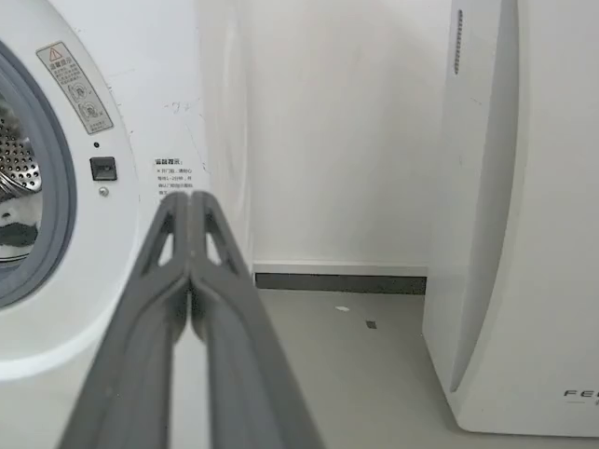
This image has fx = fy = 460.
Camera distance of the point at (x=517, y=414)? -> 725 mm
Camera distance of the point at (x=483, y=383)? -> 694 mm
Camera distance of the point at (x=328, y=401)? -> 790 mm
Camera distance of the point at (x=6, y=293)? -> 436 mm
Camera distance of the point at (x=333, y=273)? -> 1014 mm
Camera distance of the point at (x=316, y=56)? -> 817 mm
